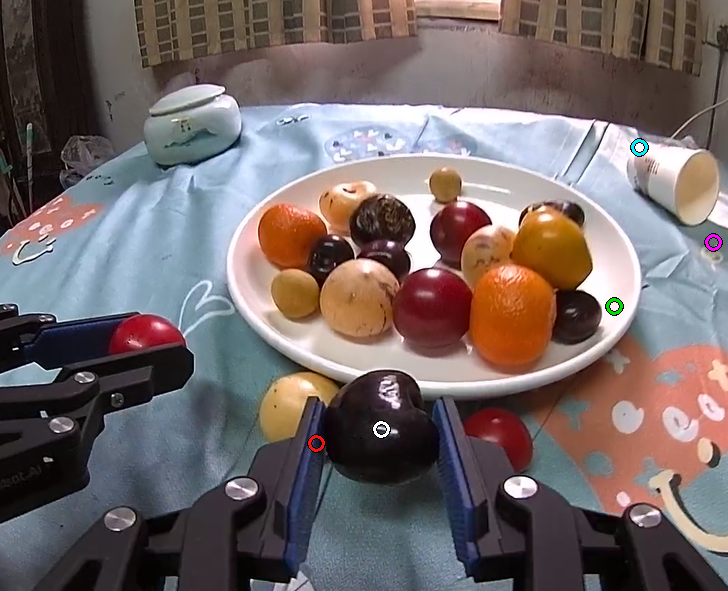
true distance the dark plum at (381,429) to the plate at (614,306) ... 16 centimeters.
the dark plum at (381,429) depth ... 11 centimeters.
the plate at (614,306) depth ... 20 centimeters.
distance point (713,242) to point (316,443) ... 36 centimeters.
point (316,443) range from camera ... 11 centimeters.
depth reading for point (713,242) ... 27 centimeters.
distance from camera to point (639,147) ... 34 centimeters.
